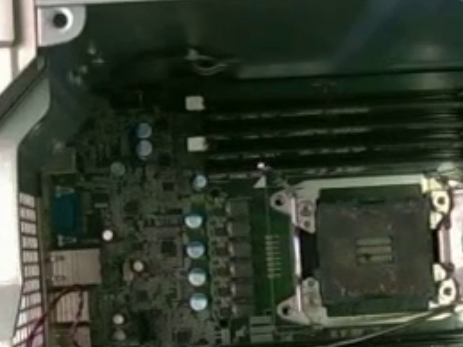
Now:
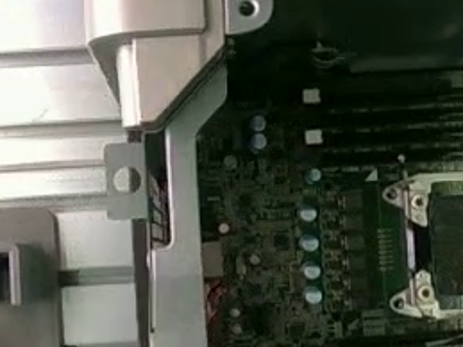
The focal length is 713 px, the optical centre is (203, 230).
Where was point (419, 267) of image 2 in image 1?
[305, 274]
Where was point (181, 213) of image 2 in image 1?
[1, 224]
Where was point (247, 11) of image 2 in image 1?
[61, 23]
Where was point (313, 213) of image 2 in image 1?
[199, 220]
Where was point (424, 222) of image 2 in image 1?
[312, 229]
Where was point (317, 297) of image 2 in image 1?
[202, 304]
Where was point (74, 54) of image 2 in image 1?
out of view
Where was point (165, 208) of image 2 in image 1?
out of view
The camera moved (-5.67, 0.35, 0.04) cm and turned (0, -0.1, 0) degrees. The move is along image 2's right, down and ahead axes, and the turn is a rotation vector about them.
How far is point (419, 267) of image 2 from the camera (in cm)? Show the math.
Same point in image 1: (305, 274)
Lens distortion: small
Corrected for the turn = (305, 274) rotated by (0, 0.1, 0) degrees = (306, 274)
Parallax in x = 306 - 419 = -113 px
Pixels from centre = 306 - 203 = 103 px
Depth = (focal length × move right - pixels from centre × move ahead) / parallax = (713 × (-5.67) - 103 × 0.04) / (-113) = (-4042.71 - 4.12) / (-113) = -4046.83 / (-113) = 35.8 cm
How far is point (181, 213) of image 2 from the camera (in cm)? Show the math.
Same point in image 1: (1, 224)
Lens distortion: small
Corrected for the turn = (1, 224) rotated by (0, 0.1, 0) degrees = (2, 224)
Parallax in x = 2 - 181 = -179 px
Pixels from centre = 2 - 203 = -201 px
Depth = (focal length × move right - pixels from centre × move ahead) / parallax = (713 × (-5.67) - (-201) × 0.04) / (-179) = (-4042.71 - (-8.04)) / (-179) = -4034.67 / (-179) = 22.5 cm
